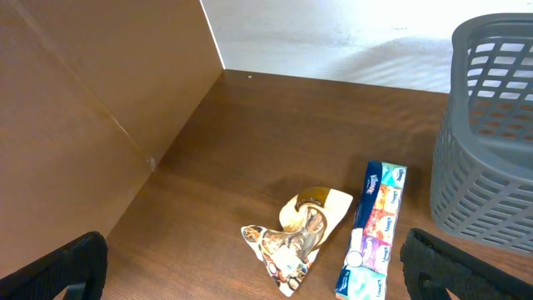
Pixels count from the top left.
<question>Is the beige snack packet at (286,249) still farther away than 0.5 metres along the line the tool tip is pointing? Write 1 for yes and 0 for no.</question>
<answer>0</answer>
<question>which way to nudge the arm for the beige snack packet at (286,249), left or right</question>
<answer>right</answer>
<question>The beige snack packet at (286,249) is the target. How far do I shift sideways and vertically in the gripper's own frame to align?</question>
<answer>0.034 metres right; 0.306 metres down</answer>
